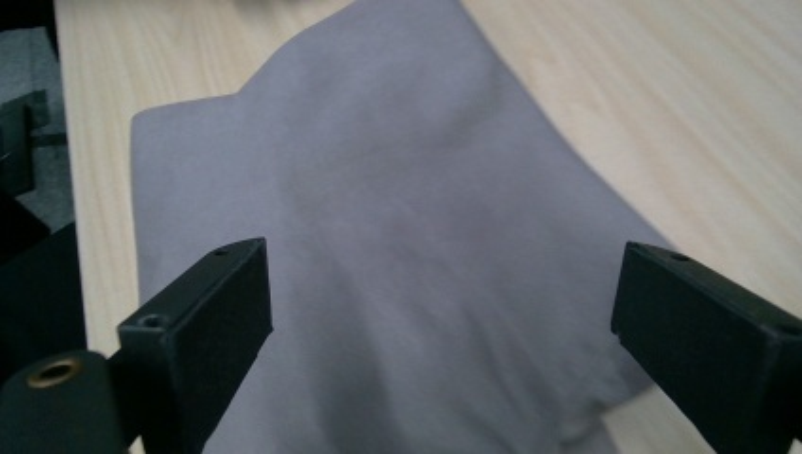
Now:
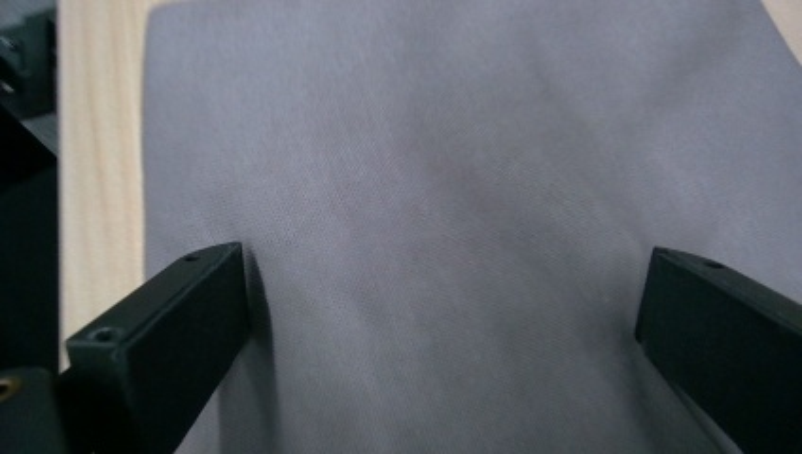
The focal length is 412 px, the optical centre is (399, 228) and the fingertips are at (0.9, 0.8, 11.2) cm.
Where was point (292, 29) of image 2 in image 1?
[227, 120]
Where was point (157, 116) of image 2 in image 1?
[141, 184]
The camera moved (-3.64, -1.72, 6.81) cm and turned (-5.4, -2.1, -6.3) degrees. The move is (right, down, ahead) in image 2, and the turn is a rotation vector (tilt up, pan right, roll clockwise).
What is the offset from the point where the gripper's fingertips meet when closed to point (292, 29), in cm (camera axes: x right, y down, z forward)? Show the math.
In image 1: (227, 120)
Lens distortion: small
Corrected for the turn = (227, 120) rotated by (5.4, 2.1, 6.3) degrees = (254, 61)
Shift in x = 254 - 292 = -38 px
Pixels from centre = 254 - 399 = -145 px
Depth = (focal length × move right - pixels from centre × move ahead) / shift = (412 × (-3.64) - (-145) × 6.81) / (-38) = (-1499.68 - (-987.45)) / (-38) = -512.23 / (-38) = 13.5 cm
Right of the camera = (x - centre x) × depth / focal length = (292 - 399) × 13.5 / 412 = -3.5 cm
Down from the camera = (y - centre y) × depth / focal length = (29 - 228) × 13.5 / 412 = -6.5 cm
From the fingertips = (right, down, depth) - fingertips = (-3.5, -6.5, 13.5) - (0.9, 0.8, 11.2) = (-4.4, -7.3, 2.3) cm
Is that point where the fingertips would close? no
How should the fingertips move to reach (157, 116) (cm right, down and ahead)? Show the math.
In image 1: (141, 184)
Lens distortion: small
Corrected for the turn = (141, 184) rotated by (5.4, 2.1, 6.3) degrees = (166, 118)
Shift in x = 166 - 157 = 9 px, too small to triangulate
Depth ≈ 13.2 cm
Right of the camera = (x - centre x) × depth / focal length = (157 - 399) × 13.2 / 412 = -7.8 cm
Down from the camera = (y - centre y) × depth / focal length = (116 - 228) × 13.2 / 412 = -3.6 cm
From the fingertips = (right, down, depth) - fingertips = (-7.8, -3.6, 13.2) - (0.9, 0.8, 11.2) = (-8.7, -4.4, 2.0) cm
Is that point where the fingertips would close? no
